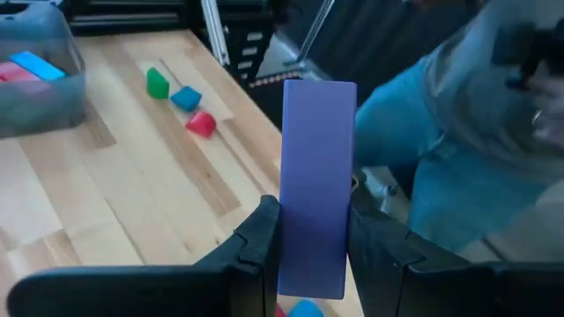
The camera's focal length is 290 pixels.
1. Could you tell me how far apart the purple bar seen at (320,101) and the blue half-round block seen at (187,98) really are?
It comes to 0.369m.
2. Grasp planning: width of the purple bar?
Maybe 0.024m.
3. I'm trying to figure out if the purple bar or the blue half-round block seen at (187,98) is closer to the camera. Which?
The purple bar is nearer the lens.
4. Judging by the image, how wide do you think the blue half-round block seen at (187,98) is?
0.036m
5. how big is the purple bar lengthwise
It measures roughly 0.075m.
